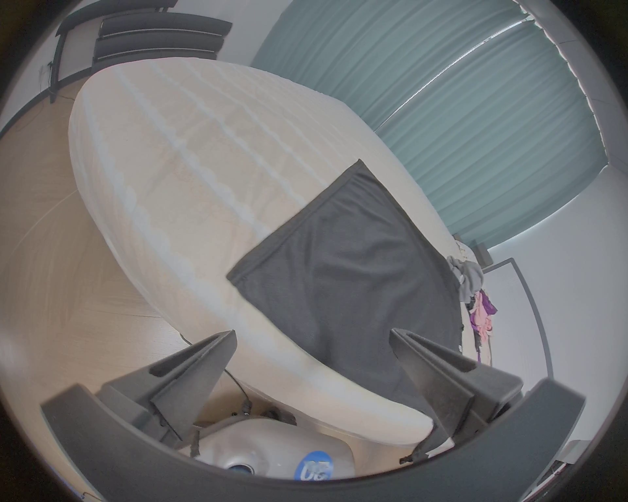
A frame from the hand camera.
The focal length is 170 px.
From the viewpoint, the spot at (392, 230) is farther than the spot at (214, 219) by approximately 20.6 cm.
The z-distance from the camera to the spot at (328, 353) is 14.0 cm.
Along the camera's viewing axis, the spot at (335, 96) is 125.6 cm out.
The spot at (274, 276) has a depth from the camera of 14.4 cm.
